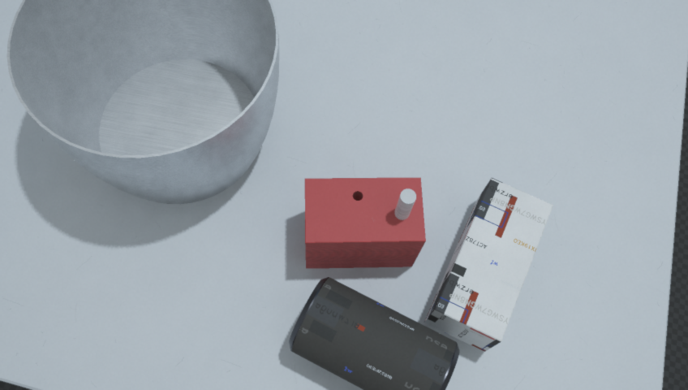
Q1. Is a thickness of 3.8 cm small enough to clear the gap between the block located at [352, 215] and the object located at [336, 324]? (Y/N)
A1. N

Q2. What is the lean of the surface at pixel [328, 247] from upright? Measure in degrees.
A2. approx. 0 deg

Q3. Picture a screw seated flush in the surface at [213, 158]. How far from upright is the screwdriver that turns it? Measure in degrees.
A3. approx. 87 deg

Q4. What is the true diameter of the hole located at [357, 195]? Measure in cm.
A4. approx. 0.8 cm

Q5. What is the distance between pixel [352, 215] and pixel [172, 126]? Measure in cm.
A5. approx. 21.3 cm

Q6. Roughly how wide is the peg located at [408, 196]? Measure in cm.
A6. approx. 1.2 cm

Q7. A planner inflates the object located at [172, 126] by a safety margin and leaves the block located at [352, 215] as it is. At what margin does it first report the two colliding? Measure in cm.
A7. approx. 4.9 cm

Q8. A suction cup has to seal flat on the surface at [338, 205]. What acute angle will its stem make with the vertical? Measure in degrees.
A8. approx. 0 deg

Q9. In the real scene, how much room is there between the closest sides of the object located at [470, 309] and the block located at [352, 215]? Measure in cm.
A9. approx. 2.9 cm

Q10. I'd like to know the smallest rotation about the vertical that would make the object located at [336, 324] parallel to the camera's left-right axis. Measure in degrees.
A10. approx. 27 deg

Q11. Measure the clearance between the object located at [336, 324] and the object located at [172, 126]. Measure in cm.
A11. approx. 11.4 cm

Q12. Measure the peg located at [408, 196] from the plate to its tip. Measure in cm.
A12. approx. 3.6 cm

